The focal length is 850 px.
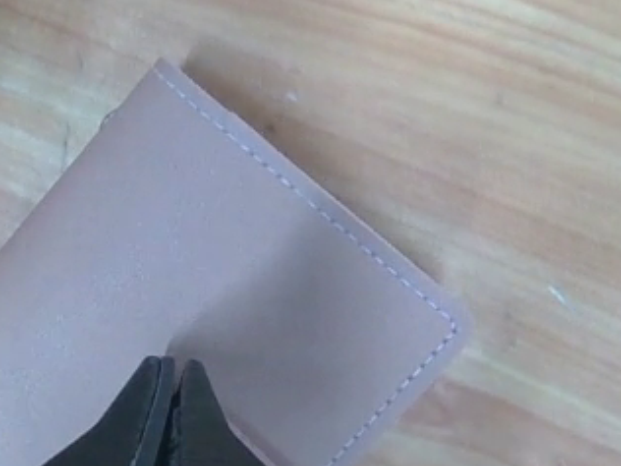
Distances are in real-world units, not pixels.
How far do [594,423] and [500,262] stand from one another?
3.8 centimetres

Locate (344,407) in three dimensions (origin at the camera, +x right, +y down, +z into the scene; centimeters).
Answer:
(0.6, 3.1, 15.2)

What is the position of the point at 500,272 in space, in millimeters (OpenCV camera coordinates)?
(37, 8, 172)

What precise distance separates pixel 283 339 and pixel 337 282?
0.046 ft

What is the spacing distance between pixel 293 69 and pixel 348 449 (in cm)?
7.3

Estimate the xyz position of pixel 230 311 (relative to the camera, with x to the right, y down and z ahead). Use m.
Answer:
(-0.015, 0.014, 0.152)

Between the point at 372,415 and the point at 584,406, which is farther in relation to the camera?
the point at 584,406

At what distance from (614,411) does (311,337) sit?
6.6cm

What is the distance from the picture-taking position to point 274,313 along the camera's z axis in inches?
5.97

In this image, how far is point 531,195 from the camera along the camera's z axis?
170mm

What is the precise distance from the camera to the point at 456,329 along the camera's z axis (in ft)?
0.507

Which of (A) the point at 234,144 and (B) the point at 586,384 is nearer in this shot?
(A) the point at 234,144

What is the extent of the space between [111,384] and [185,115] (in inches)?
2.04

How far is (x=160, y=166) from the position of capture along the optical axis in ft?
0.504

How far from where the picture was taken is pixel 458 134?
0.169 metres

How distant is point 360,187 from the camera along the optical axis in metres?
0.170

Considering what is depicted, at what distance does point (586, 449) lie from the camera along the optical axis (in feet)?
0.576

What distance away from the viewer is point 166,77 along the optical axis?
156 millimetres

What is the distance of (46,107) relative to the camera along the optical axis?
168 millimetres

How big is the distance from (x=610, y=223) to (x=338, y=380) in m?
0.062
